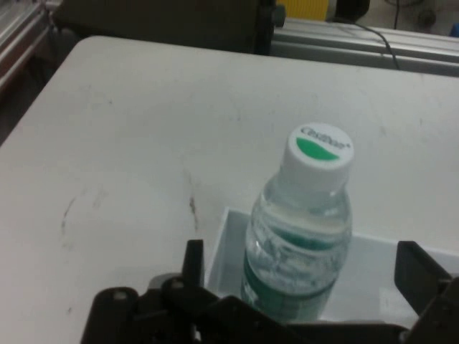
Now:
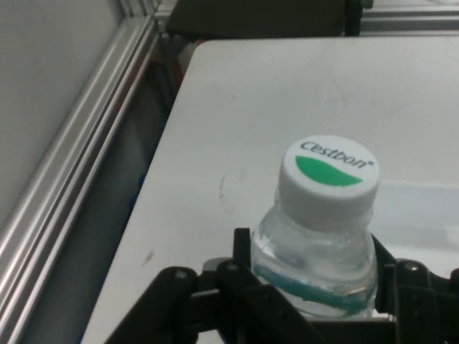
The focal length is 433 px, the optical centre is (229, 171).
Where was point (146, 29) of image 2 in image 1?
[32, 18]
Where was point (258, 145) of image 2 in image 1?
[128, 162]
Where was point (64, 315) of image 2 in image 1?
out of view
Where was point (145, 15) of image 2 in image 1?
[33, 2]
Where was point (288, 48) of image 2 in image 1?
[186, 56]
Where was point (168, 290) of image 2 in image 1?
on the gripper
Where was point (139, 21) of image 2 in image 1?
[25, 7]
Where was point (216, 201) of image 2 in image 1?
[56, 230]
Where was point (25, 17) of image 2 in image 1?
out of view
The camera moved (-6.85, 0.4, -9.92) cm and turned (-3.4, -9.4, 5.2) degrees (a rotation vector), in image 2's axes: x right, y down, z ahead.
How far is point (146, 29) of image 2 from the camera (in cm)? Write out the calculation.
In image 1: (32, 18)
Lens distortion: small
Without the rotation = (32, 18) rotated by (3.4, 9.4, -5.2) degrees = (96, 14)
Parallax in x = 96 - 146 = -50 px
Pixels from centre = 96 - 229 = -133 px
Depth = (focal length * move right - pixels from centre * move ahead) / parallax = (433 * (-6.85) - (-133) * (-9.92)) / (-50) = (-2966.05 - 1319.36) / (-50) = -4285.41 / (-50) = 85.7 cm
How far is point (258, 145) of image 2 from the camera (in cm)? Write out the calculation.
In image 1: (128, 162)
Lens distortion: small
Without the rotation = (128, 162) rotated by (3.4, 9.4, -5.2) degrees = (199, 143)
Parallax in x = 199 - 258 = -59 px
Pixels from centre = 199 - 229 = -30 px
Depth = (focal length * move right - pixels from centre * move ahead) / parallax = (433 * (-6.85) - (-30) * (-9.92)) / (-59) = (-2966.05 - 297.6) / (-59) = -3263.65 / (-59) = 55.3 cm
